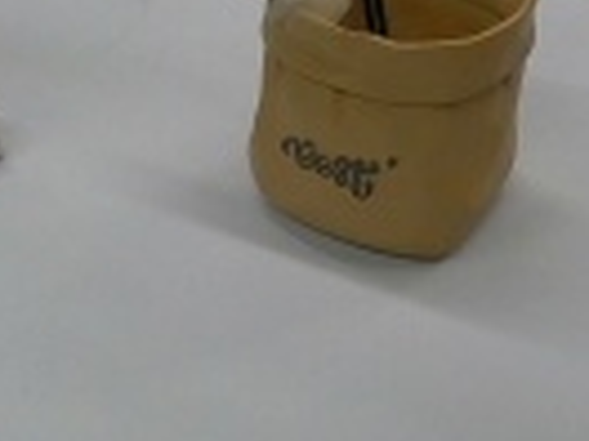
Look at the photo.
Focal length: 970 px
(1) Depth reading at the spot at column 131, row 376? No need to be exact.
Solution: 270 mm
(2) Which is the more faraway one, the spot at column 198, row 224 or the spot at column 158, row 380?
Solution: the spot at column 198, row 224
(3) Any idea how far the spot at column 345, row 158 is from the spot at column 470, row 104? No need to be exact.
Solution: 38 mm
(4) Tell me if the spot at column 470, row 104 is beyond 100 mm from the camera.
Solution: yes
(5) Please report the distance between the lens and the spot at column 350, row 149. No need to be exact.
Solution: 282 mm
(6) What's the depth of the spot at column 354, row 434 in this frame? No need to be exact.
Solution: 254 mm
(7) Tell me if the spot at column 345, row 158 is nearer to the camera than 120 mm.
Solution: no
